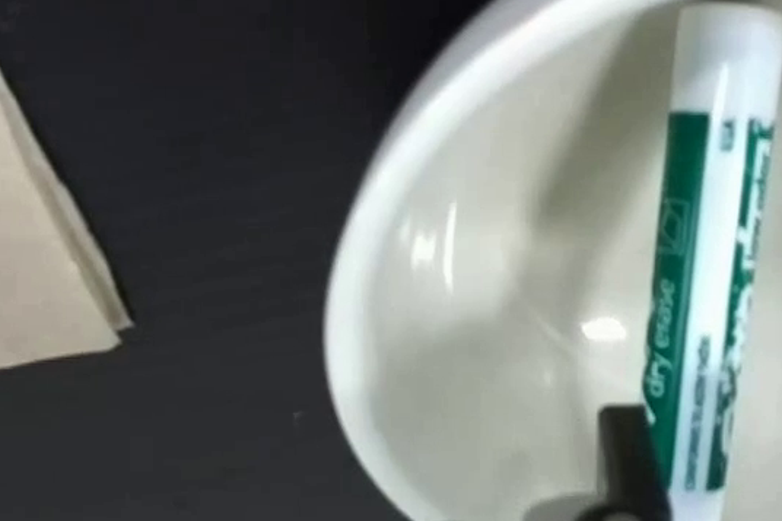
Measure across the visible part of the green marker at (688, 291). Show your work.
Actual size ≈ 1.6 cm
Opposite edges: (651, 287), (751, 298)
Apparent size = √((751 - 651)² + (298 - 287)²) = 101 px
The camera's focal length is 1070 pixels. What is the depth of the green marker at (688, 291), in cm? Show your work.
Depth = focal length × actual size / apparent size = 1070 × 1.6 / 101 = 17.0 cm
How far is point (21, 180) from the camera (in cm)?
19.4
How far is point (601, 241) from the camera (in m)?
0.210
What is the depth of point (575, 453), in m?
0.202
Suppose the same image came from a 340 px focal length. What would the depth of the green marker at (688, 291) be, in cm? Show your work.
Depth = focal length × actual size / apparent size = 340 × 1.6 / 101 = 5.4 cm
